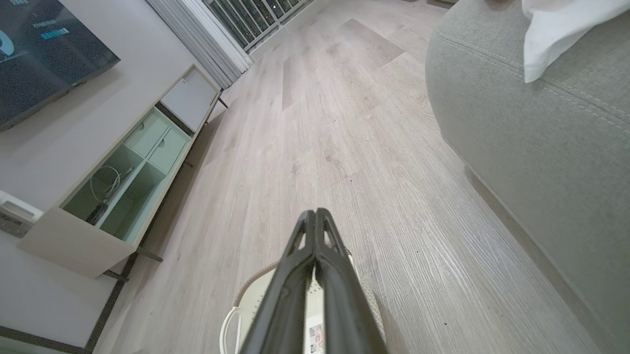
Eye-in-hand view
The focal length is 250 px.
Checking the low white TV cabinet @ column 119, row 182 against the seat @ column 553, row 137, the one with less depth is the seat.
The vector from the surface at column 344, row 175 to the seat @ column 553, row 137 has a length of 0.669 meters.
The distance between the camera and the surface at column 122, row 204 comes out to 1.609 meters.
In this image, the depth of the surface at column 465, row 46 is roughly 0.318 meters.
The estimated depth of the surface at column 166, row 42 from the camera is 3.137 meters.
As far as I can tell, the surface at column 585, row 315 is 0.341 meters from the camera.
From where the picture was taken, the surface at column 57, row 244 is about 1.100 meters away.
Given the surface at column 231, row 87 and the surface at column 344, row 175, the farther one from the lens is the surface at column 231, row 87.
